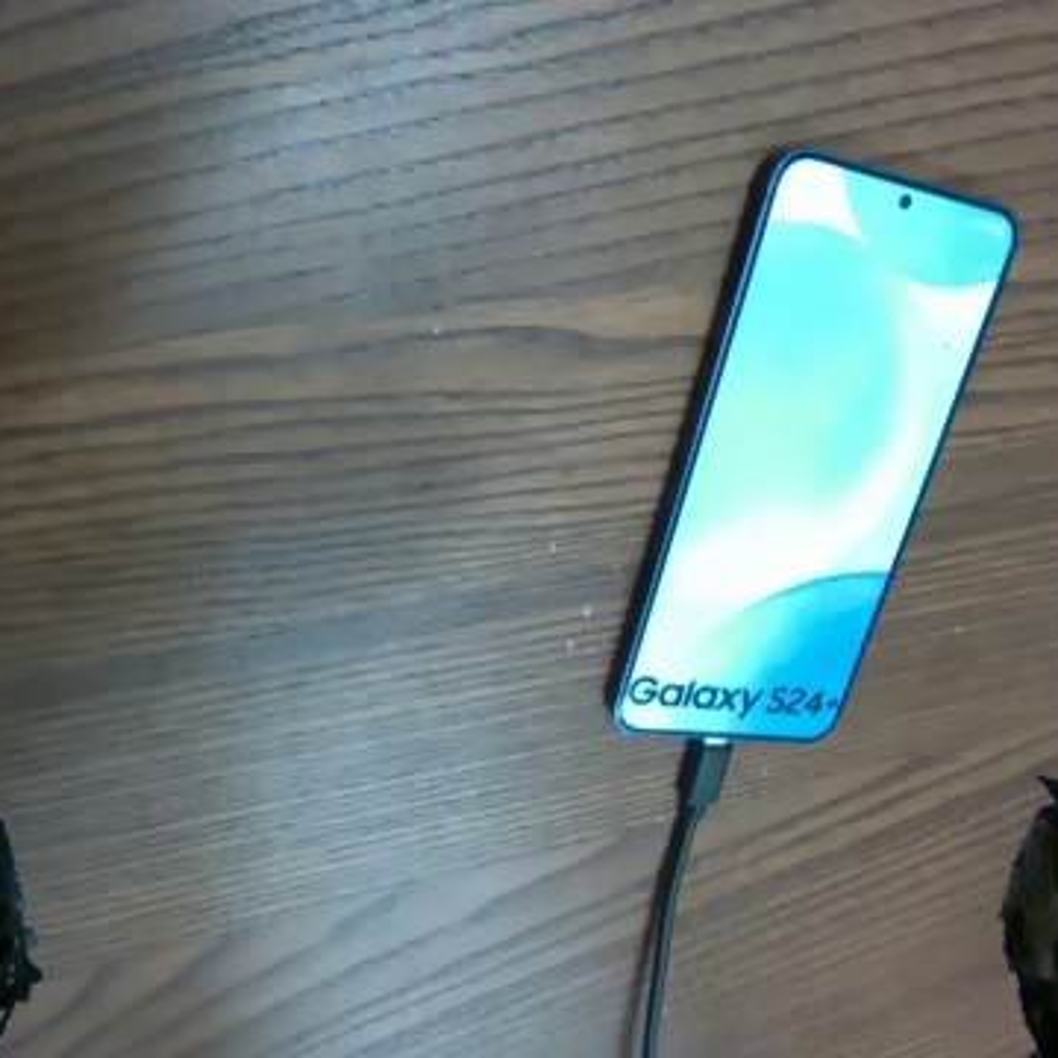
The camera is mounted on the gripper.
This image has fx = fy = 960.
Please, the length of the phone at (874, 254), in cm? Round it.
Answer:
16 cm
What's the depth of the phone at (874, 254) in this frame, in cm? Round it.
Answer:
24 cm
